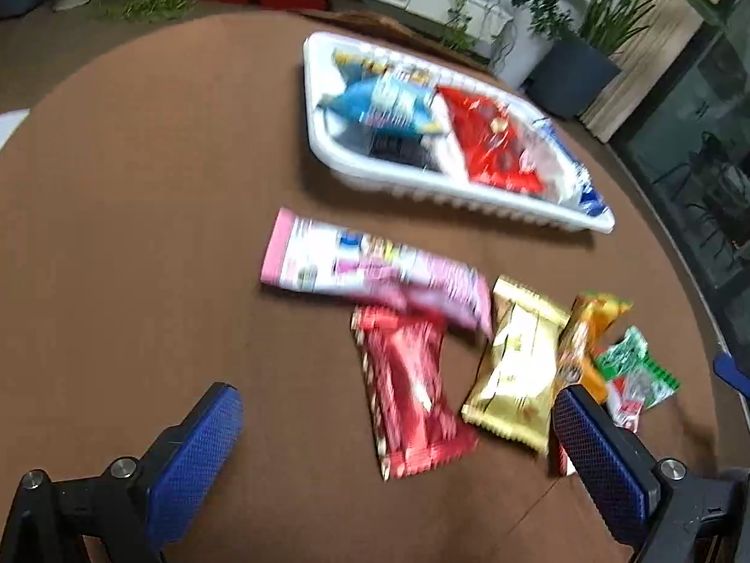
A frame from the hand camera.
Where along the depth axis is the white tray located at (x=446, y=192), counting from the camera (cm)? ~23.6 centimetres
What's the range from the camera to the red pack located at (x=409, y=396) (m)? ~0.157 metres
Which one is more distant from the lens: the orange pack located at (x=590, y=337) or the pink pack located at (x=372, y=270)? The orange pack
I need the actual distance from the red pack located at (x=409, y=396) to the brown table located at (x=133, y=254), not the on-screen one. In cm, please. ~14.8 centimetres
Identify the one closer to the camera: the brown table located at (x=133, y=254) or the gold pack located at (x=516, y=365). The brown table
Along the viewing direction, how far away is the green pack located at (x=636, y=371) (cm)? ~22.8 centimetres
